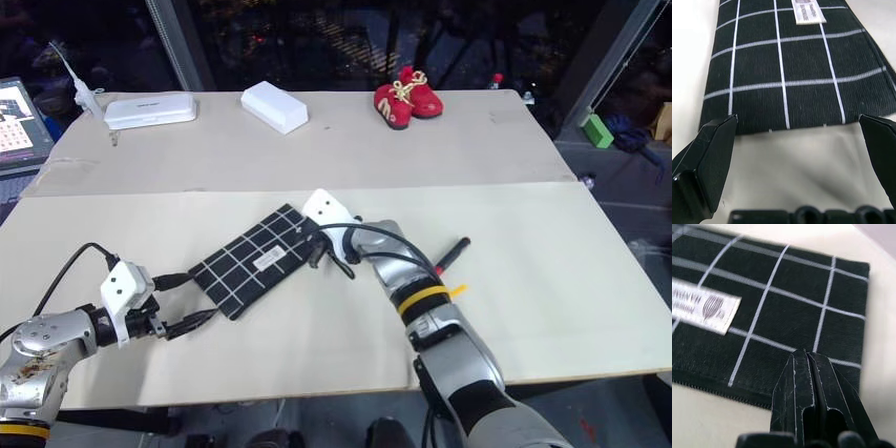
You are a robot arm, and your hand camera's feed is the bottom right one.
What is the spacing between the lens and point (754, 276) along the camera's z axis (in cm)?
12.6

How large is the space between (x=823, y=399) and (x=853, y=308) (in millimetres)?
83

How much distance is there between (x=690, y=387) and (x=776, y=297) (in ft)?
0.234

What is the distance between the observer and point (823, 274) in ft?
0.442

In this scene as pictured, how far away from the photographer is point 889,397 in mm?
112

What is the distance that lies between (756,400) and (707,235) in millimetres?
126

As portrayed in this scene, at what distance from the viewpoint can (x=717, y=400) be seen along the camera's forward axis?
0.107 meters

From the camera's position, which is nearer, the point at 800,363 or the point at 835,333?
the point at 800,363

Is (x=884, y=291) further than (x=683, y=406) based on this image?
Yes

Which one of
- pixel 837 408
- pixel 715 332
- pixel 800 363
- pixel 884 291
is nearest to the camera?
pixel 837 408

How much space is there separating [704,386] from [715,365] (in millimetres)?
11

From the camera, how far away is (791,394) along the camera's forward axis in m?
0.062

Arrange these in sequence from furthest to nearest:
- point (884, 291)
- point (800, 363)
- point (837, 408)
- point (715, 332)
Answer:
point (884, 291) > point (715, 332) > point (800, 363) > point (837, 408)

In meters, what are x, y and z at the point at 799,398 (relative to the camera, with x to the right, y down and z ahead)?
(0.005, 0.021, 0.060)

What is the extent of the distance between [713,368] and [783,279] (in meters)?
0.074

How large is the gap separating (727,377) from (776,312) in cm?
4.7

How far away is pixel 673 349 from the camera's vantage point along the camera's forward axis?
0.099 m

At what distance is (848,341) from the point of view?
11.2cm

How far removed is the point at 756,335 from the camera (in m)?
0.107

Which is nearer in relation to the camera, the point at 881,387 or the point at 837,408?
the point at 837,408

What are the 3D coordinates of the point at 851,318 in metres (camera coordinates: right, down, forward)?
(0.045, -0.012, 0.120)

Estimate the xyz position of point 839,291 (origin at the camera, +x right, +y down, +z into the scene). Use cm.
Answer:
(3.9, -3.2, 12.9)

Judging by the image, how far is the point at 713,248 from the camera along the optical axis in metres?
0.134
